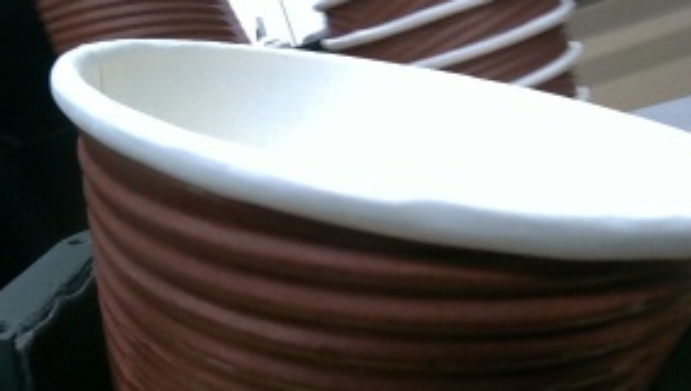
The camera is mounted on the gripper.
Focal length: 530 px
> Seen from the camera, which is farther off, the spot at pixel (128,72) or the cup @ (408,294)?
spot at pixel (128,72)
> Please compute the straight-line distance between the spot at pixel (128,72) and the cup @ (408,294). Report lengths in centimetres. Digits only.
6.4
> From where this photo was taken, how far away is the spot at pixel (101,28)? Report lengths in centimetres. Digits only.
17.6
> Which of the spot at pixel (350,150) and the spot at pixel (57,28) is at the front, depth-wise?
spot at pixel (350,150)
